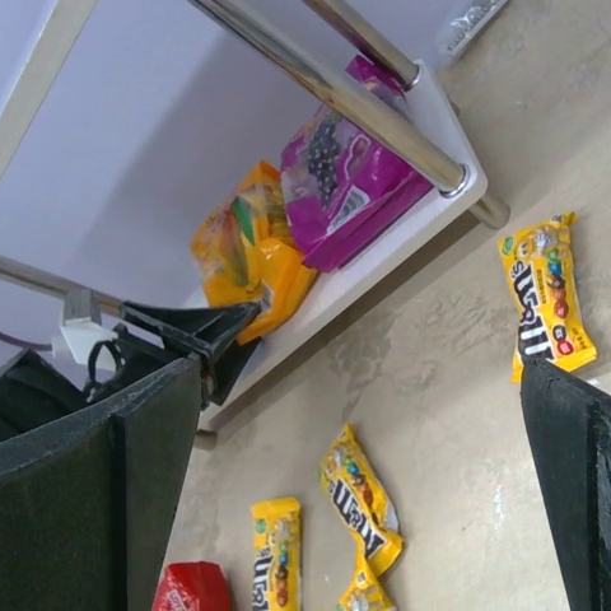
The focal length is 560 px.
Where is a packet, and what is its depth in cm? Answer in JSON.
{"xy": [350, 484], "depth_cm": 46.7}
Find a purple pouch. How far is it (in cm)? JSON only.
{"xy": [350, 185], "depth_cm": 46.2}
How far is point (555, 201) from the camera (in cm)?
44.4
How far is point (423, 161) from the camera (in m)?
0.411
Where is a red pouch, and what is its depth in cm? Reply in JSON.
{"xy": [192, 588], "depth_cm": 53.9}
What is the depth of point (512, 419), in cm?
40.6
